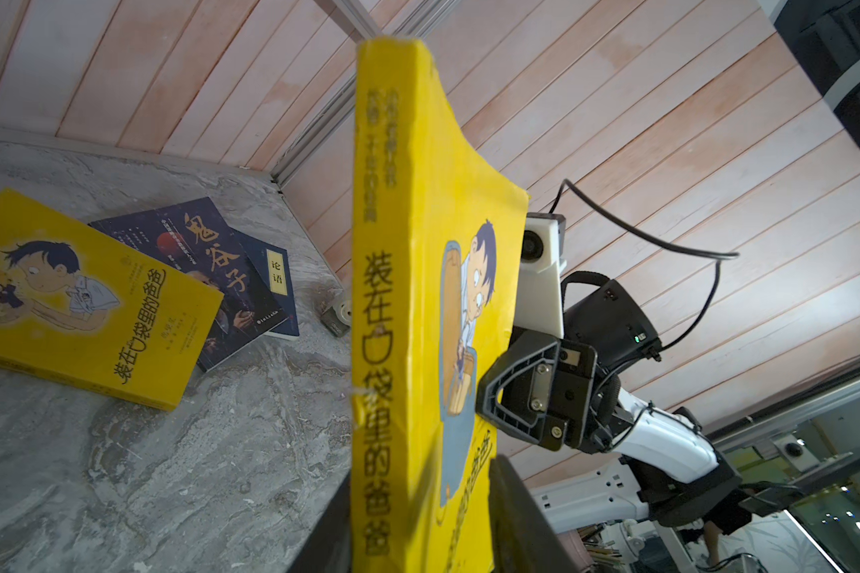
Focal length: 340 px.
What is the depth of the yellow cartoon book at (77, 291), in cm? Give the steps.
Physical span ≈ 14.4 cm
Edge pixels: (43, 377), (102, 233)
Span in pixels = sqrt((102 - 43)^2 + (377 - 233)^2) = 156 px
Distance = focal length * physical span / span in pixels = 340 * 14.4 / 156 = 31.4 cm
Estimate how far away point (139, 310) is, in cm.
36.7
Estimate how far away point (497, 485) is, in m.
0.080
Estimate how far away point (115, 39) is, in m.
0.399
